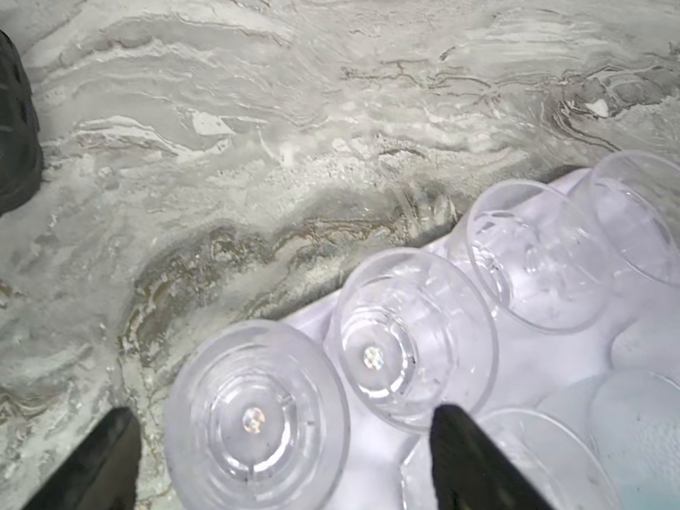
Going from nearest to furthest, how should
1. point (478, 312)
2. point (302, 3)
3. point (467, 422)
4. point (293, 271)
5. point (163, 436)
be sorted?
1. point (467, 422)
2. point (478, 312)
3. point (163, 436)
4. point (293, 271)
5. point (302, 3)

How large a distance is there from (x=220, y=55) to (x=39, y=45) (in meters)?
0.156

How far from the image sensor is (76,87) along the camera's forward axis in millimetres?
346

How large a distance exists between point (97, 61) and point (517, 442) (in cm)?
40.0

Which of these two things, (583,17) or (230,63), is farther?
(583,17)

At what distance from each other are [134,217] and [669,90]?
0.502 metres

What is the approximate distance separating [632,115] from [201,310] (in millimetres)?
419

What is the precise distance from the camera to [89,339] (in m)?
0.298

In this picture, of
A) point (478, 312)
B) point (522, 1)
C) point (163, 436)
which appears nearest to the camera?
point (478, 312)

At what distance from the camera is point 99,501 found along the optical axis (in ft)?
0.258

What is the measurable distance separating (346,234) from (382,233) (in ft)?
0.092

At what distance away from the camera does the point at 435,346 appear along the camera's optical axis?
30.6cm

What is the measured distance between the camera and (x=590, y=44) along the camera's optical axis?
0.468m

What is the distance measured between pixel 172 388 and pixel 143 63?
249 mm

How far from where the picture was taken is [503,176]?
40.0 cm

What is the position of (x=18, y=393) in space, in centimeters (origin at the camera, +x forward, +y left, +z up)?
(28.1, 19.9, -7.8)

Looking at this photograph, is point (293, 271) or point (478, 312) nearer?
point (478, 312)

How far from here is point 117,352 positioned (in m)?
0.299

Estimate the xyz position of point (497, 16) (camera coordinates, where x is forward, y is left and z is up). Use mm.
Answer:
(460, -158, 228)

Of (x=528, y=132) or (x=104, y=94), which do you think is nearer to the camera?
(x=104, y=94)

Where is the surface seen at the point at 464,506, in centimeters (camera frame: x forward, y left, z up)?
(10.1, -2.3, -4.4)

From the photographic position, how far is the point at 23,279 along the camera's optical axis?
0.298 meters

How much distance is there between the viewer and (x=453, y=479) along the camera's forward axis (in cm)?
10.4
